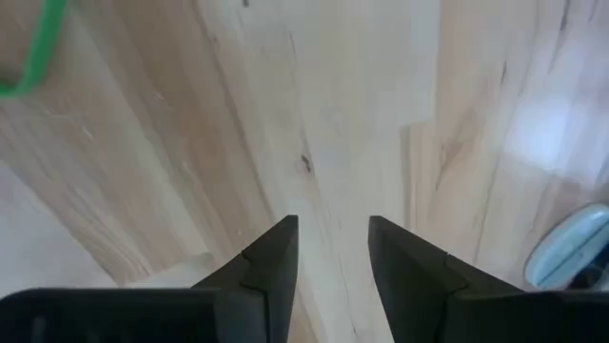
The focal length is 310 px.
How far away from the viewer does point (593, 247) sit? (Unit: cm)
approx. 29.0 centimetres
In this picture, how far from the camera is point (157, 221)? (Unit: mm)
approx. 135 millimetres
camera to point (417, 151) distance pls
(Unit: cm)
approx. 17.2 centimetres
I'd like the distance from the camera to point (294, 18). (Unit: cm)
approx. 11.5 centimetres
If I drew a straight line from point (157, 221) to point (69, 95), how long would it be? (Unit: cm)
approx. 5.9 centimetres
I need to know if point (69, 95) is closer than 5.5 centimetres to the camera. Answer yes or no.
no
